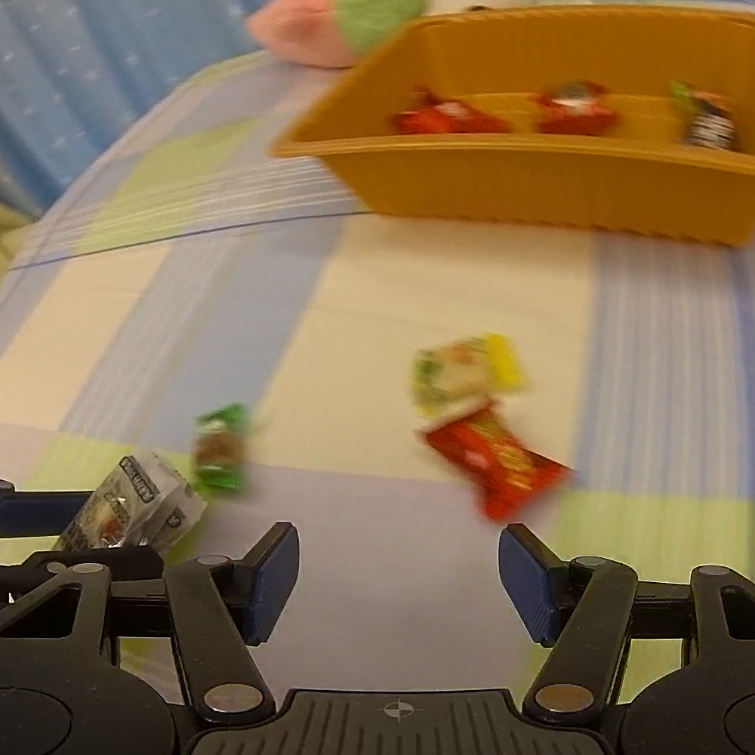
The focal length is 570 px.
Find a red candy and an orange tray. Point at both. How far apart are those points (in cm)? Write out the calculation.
Red candy: at (510, 476), depth ≈ 19.4 cm
Orange tray: at (632, 179), depth ≈ 21.8 cm
Difference in the image plane ≈ 13.7 cm
Depth difference = 21.8 - 19.4 = 2.4 cm
Total distance = sqrt(difference in the image plane^2 + depth difference^2) = sqrt(13.7^2 + 2.4^2) = 13.9 cm
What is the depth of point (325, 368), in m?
0.270
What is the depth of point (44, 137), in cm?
97.4
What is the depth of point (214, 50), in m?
0.739
